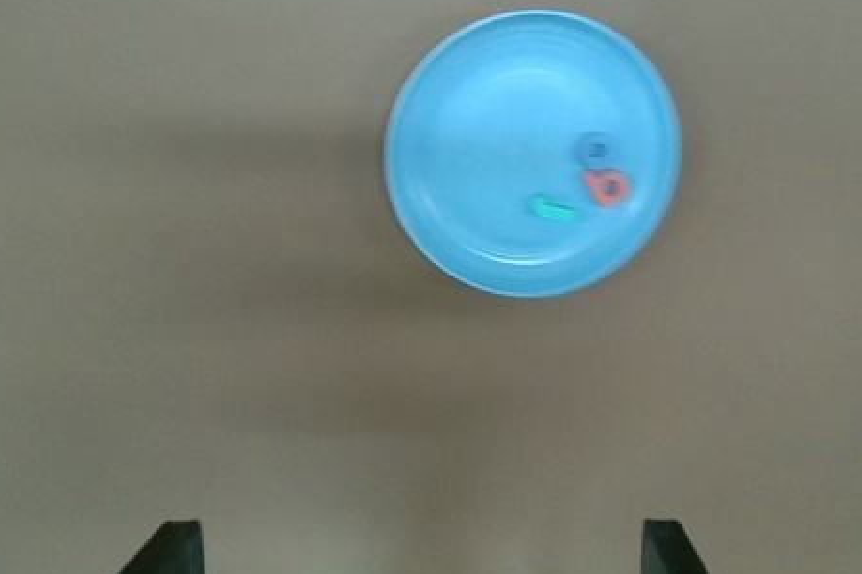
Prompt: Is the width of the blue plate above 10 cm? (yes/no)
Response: Yes.

